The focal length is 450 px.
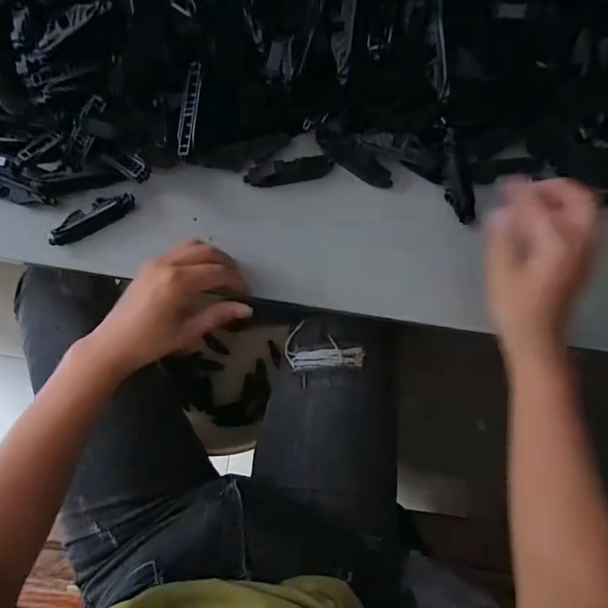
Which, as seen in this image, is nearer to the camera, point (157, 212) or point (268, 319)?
point (157, 212)

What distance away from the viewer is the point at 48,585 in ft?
1.873

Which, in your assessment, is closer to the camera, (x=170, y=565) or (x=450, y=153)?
(x=170, y=565)

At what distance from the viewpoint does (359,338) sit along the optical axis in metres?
0.483

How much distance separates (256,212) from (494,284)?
0.221m

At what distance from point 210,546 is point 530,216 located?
377mm

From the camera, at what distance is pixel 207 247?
0.368 metres

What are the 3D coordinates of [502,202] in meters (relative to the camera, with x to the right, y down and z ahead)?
(0.155, -0.079, 0.377)

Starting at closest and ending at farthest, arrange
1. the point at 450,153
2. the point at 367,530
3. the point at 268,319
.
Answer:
the point at 450,153 → the point at 367,530 → the point at 268,319

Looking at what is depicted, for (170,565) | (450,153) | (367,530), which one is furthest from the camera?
(367,530)

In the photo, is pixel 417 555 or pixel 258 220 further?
pixel 417 555

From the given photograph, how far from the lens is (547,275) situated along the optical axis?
0.348 m

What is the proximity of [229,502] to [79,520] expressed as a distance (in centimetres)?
16.5

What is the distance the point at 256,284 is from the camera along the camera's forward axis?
1.522 feet

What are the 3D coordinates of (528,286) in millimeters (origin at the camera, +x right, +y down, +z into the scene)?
(166, -12, 355)

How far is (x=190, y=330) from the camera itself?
35.0 centimetres

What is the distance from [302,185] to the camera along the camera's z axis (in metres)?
0.434

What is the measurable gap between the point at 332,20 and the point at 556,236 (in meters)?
0.240

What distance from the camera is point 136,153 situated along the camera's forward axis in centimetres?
39.2

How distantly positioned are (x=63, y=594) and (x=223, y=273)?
547mm

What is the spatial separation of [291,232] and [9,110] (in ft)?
0.905

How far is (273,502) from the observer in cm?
44.3

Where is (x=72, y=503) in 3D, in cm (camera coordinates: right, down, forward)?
(-24.5, 21.0, 44.8)
